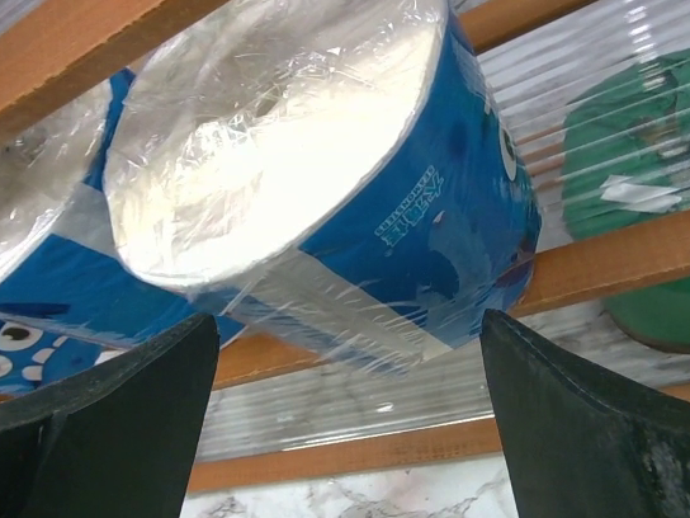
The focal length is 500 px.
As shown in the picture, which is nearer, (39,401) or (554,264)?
(39,401)

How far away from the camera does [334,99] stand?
10.9cm

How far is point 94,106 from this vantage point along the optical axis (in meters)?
0.168

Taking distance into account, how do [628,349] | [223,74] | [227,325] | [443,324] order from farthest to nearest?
[628,349] → [227,325] → [443,324] → [223,74]

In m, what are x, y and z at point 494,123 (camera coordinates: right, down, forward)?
(0.039, -0.036, 0.129)

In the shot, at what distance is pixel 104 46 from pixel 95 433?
3.06 inches

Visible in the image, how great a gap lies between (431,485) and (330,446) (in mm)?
73

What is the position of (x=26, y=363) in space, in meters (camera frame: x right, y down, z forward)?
(-0.163, 0.053, 0.259)

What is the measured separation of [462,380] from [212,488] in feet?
0.691

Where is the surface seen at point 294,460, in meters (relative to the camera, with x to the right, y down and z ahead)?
(-0.036, 0.143, 0.356)

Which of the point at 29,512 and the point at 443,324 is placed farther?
the point at 443,324

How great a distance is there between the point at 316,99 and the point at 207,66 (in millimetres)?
43

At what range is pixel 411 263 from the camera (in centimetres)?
12.1

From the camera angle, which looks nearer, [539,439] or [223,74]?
[539,439]

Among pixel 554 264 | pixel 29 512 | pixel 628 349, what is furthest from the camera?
pixel 628 349

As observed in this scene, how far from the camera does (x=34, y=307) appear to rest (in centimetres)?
17.6

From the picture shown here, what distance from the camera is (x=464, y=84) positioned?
11.2 cm

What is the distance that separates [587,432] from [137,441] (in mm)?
85

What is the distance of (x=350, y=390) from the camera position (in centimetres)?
37.5

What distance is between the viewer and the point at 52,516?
0.248 ft

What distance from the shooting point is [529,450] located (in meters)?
0.105

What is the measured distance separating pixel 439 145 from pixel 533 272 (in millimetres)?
90

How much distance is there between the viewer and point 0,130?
127 mm
